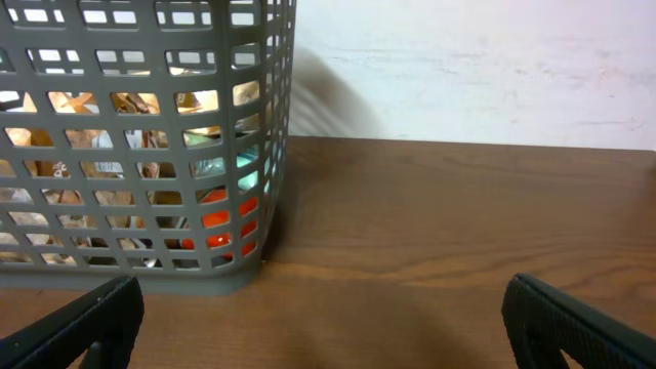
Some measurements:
is the camera less than 1000 mm away from the white wall at pixel (472, 62) -> yep
What distance separates pixel (608, 276) from the camera? -> Approximately 329 mm.
Give me the depth of pixel (393, 24). -> I'd say 524 mm.
Between pixel (535, 304) and pixel (498, 256), how much farther out is the latter? -> It's 276 mm farther away.
Is pixel (436, 298) more in the foreground than pixel (446, 77)? -> yep
Between the white wall at pixel (472, 62) and pixel (498, 256), what's the distance? -> roughly 342 mm
Distance of pixel (655, 196) from the lens? -> The camera is 459 mm from pixel (655, 196).
